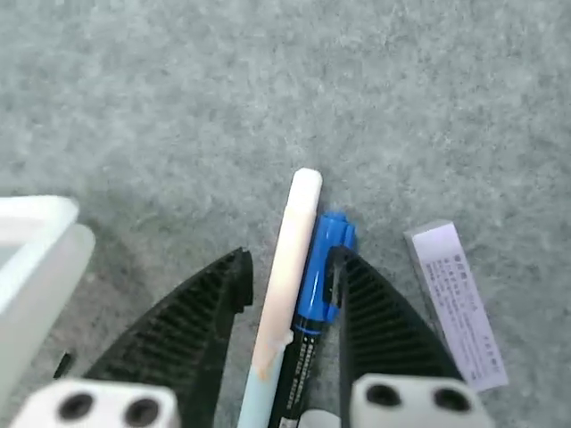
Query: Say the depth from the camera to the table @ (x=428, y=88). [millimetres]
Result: Roughly 150 millimetres
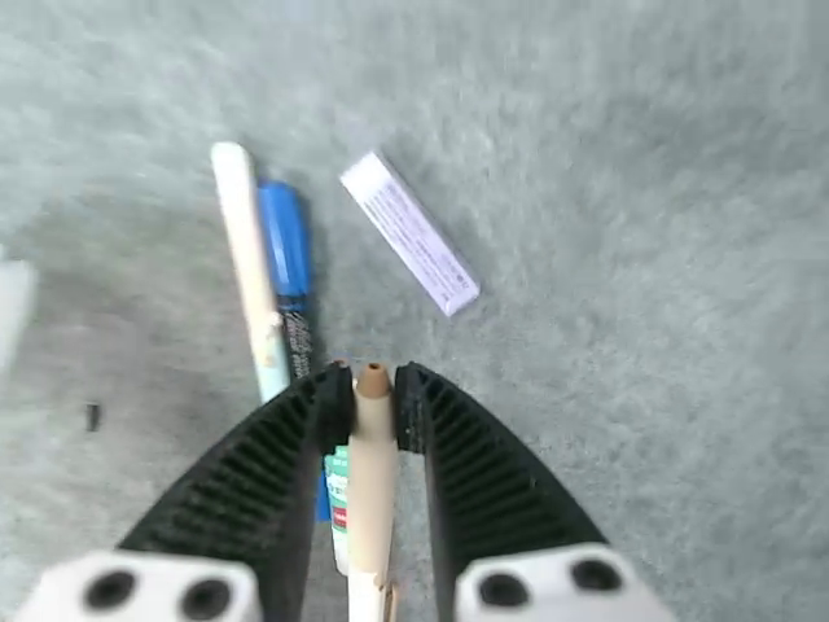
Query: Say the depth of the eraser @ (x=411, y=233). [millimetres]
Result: Roughly 196 millimetres
